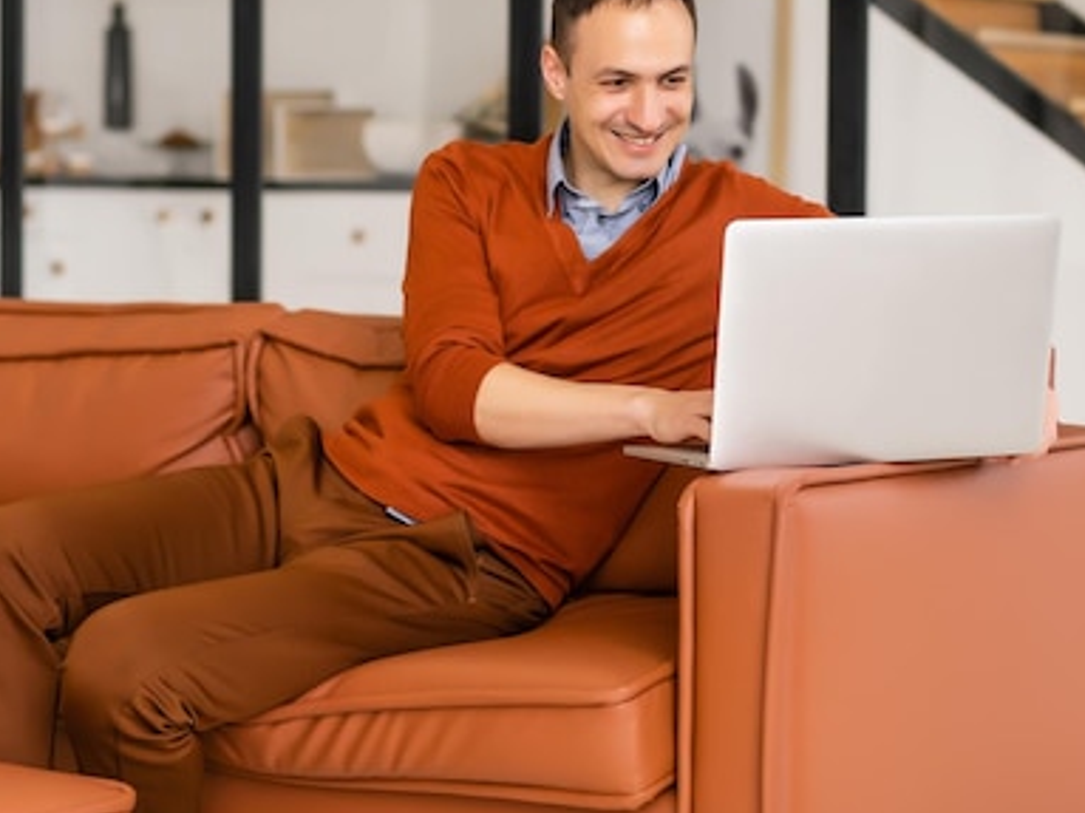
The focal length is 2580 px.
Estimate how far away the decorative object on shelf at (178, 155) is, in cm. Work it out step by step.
Edge pixels: (151, 149), (210, 149)
Physical span ≈ 12.2 cm
Span in the image = 210 - 151 = 59 px
Distance from the camera = focal length · physical span / span in the image = 2580 · 12.2 / 59 = 533.5 cm
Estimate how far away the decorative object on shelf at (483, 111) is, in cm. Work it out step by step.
Edge pixels: (496, 84), (496, 141)
Physical span ≈ 10.8 cm
Span in the image = 141 - 84 = 57 px
Distance from the camera = focal length · physical span / span in the image = 2580 · 10.8 / 57 = 488.8 cm
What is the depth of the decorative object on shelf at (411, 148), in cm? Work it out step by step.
Edge pixels: (362, 130), (461, 135)
Physical span ≈ 19.2 cm
Span in the image = √((461 - 362)² + (135 - 130)²) = 99 px
Distance from the camera = focal length · physical span / span in the image = 2580 · 19.2 / 99 = 500.4 cm
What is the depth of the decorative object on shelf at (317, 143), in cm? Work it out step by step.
Edge pixels: (271, 171), (375, 171)
Physical span ≈ 20.5 cm
Span in the image = 375 - 271 = 104 px
Distance from the camera = focal length · physical span / span in the image = 2580 · 20.5 / 104 = 508.6 cm
